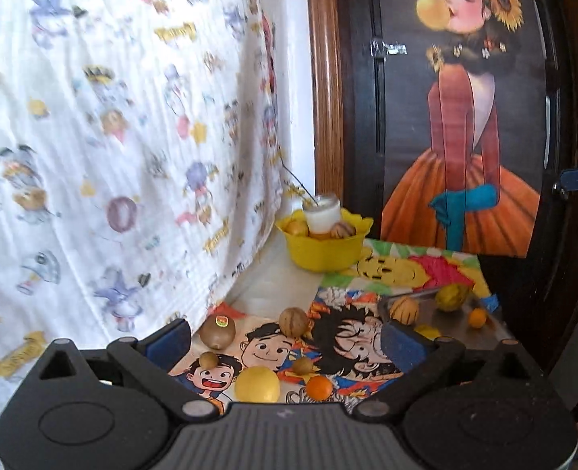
Input: If I'm looking through this camera, how far away is the kiwi located at (217, 331)?
Output: 41.6 cm
Input: Work out whether the white jar located at (324, 215) or the yellow-green fruit located at (450, 296) is the more distant one.
Output: the white jar
Input: Is the striped fruit located at (403, 310) less than 19 cm away from where the picture was taken? True or false?
Output: false
Input: Next, the distance between the walnut located at (293, 321) and the striped fruit located at (403, 310).
Output: 18.3 cm
Input: The poster located at (464, 130) and point (36, 223): distance?
Output: 103.0 cm
Input: Tell me the distance from the viewpoint to the poster located at (464, 130).
Output: 79.0 cm
Input: What's the depth to the lemon located at (257, 384)?
Output: 31.3 cm
Input: What's the z-distance of the small orange located at (477, 317) from the camera?
Output: 41.8 cm
